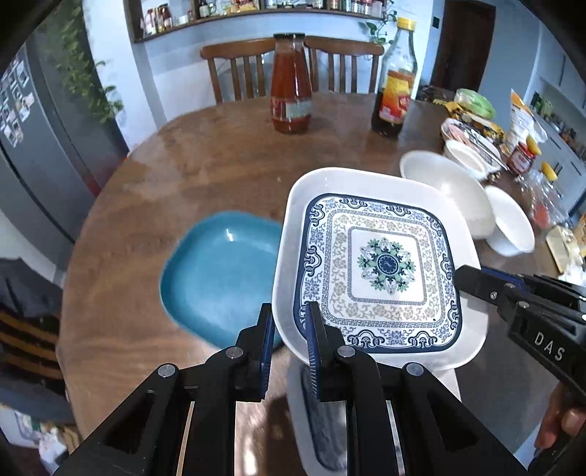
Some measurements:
> the dark sauce bottle located at (394, 78) further from lens than pixel (334, 436)
(Y/N)
Y
> Estimate how far from the lens the red sauce bottle located at (290, 84) is. (in inches) Digits only.
11.3
> Range to pixel (447, 286) (inches)? Digits only.
5.4
> What's the camera depth reading for the counter located at (219, 171) (inches)? Digits only.
12.3
> Can you tell how far the blue dish located at (219, 267) is from the camera (inches)? Digits only.
8.7
> Pixel (397, 370) or the patterned plate located at (381, 267): which one is farther away from the camera?
patterned plate located at (381, 267)
> What's the camera's distance to pixel (311, 357) (inches)? Digits only.
3.4
